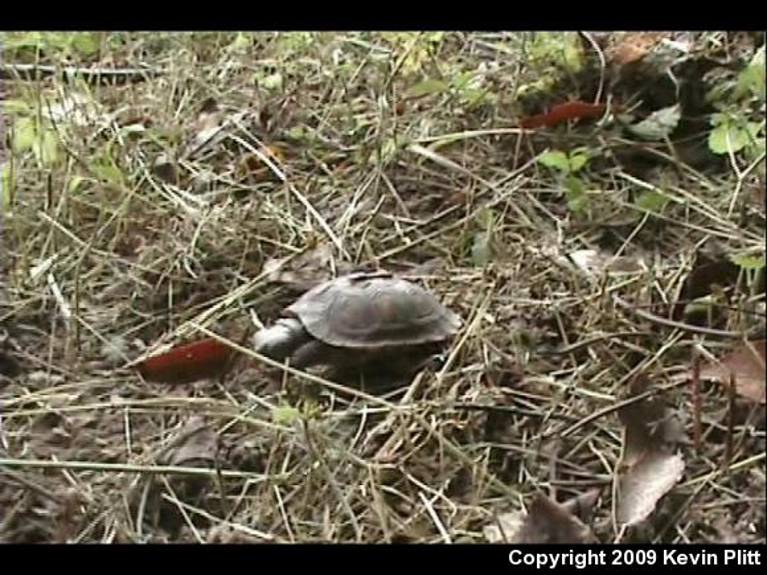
Q1. What is the distance between the camera and the point at (566, 41)? [cm]
A1. Approximately 161 cm

Q2. Tell me the distance from the camera to the reddish fallen leaf near (188, 362). [cm]
A2. Approximately 135 cm

Q3. Let me check the distance from the dark domed shell near (373, 312) to the fallen dead leaf near (647, 458). [cm]
A3. Approximately 25 cm

Q4. I'd like the distance from the camera to the small twig near (676, 323). [cm]
A4. Approximately 128 cm

Q5. How distant is the reddish fallen leaf near (188, 362) from the small twig near (676, 323)? [cm]
A5. Approximately 35 cm

